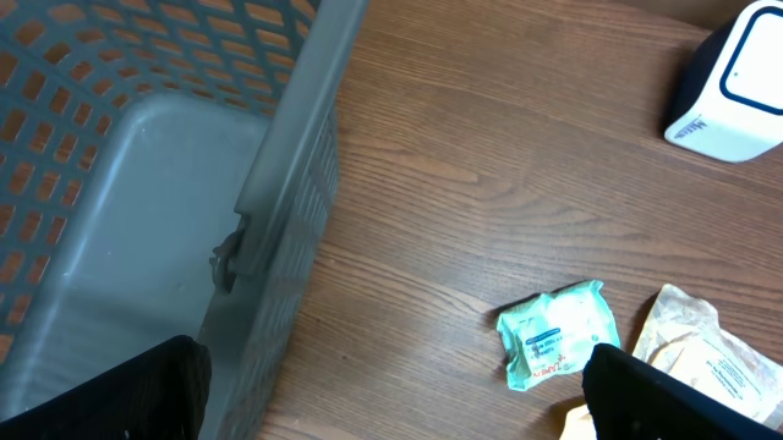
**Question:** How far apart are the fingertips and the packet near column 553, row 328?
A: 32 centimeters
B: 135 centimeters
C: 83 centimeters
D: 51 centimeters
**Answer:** A

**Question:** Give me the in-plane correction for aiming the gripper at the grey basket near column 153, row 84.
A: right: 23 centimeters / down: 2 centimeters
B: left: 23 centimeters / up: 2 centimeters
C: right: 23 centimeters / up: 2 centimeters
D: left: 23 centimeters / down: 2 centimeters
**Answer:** B

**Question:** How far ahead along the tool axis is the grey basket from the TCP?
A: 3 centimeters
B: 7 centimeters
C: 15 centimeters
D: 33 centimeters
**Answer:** D

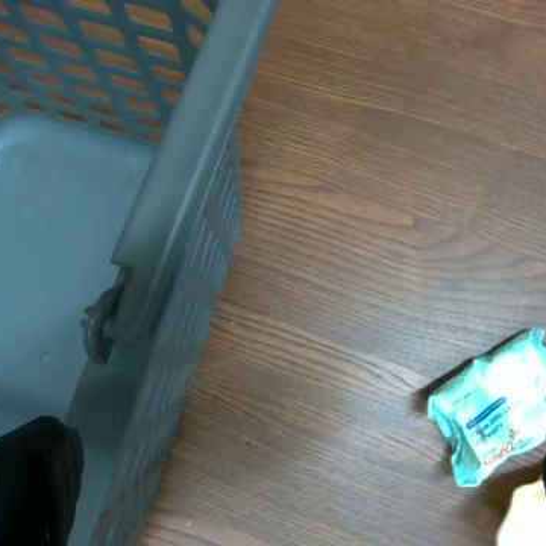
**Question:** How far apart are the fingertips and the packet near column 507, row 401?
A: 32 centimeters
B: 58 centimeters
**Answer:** A

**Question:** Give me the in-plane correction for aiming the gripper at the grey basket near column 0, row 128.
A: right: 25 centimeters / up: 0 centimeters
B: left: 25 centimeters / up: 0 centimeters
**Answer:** B

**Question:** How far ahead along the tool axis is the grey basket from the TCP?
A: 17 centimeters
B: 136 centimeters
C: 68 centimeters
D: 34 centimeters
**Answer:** D

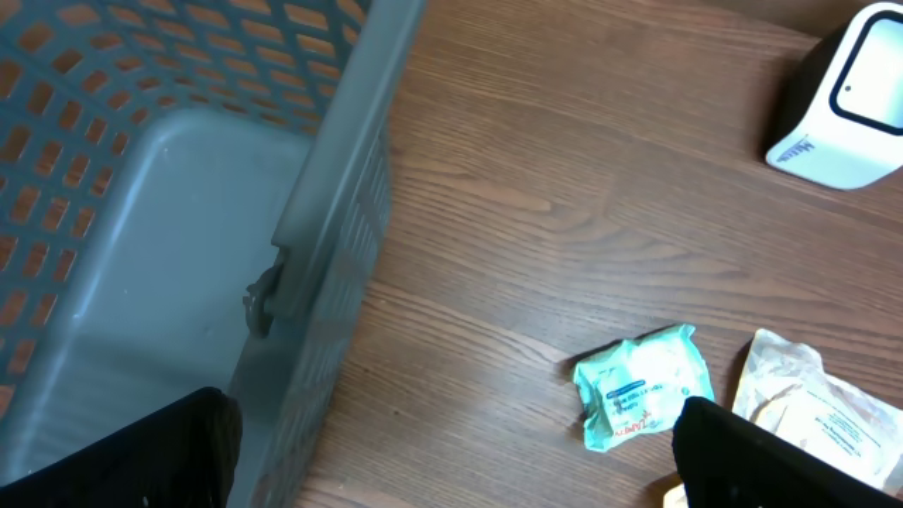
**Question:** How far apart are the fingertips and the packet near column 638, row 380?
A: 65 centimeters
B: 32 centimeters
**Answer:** B

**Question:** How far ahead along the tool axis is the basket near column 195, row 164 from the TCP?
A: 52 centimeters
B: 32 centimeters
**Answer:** B

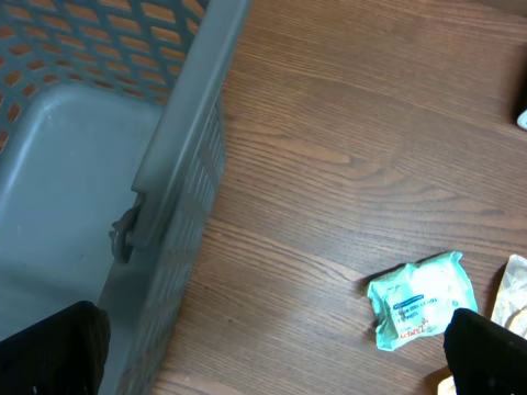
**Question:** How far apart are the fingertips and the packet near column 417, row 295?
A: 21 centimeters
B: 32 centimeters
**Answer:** B

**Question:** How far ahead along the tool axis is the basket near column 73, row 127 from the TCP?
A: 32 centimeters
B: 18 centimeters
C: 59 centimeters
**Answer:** A

